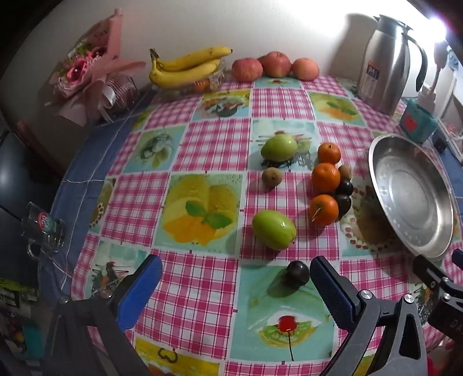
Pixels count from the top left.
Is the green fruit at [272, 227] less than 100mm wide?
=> yes
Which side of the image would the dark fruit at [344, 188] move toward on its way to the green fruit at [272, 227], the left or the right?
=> left
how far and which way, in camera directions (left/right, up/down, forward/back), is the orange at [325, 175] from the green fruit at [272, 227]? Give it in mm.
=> 76 right / 60 up / 22 forward
